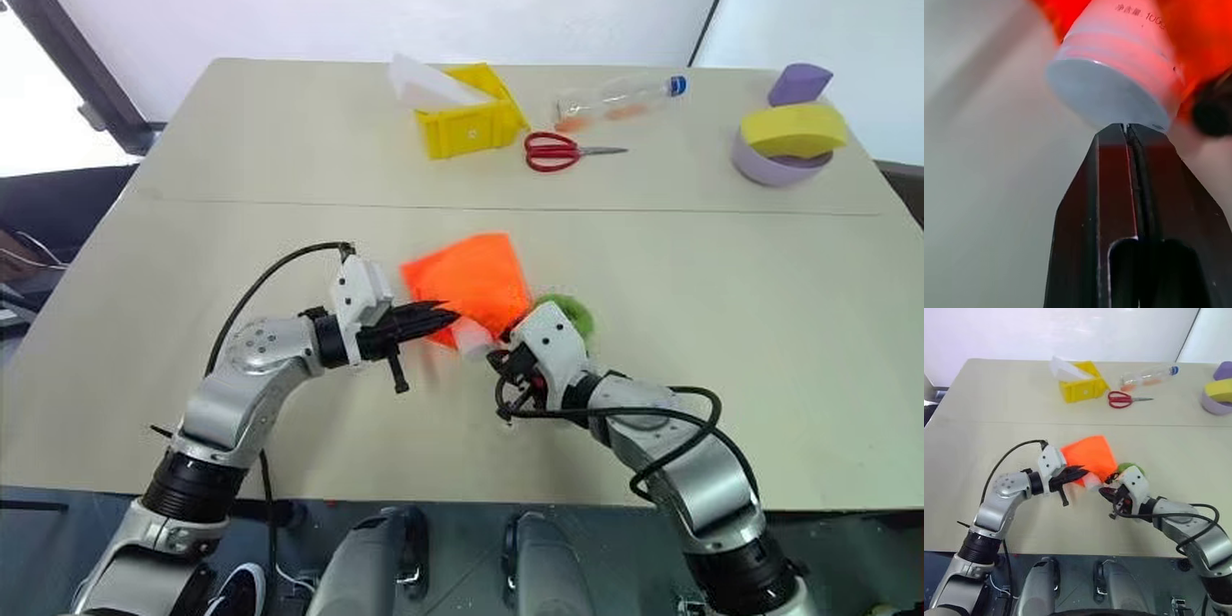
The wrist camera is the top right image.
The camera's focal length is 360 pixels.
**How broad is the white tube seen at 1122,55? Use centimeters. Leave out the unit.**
4.0

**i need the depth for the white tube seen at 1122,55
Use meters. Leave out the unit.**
0.098

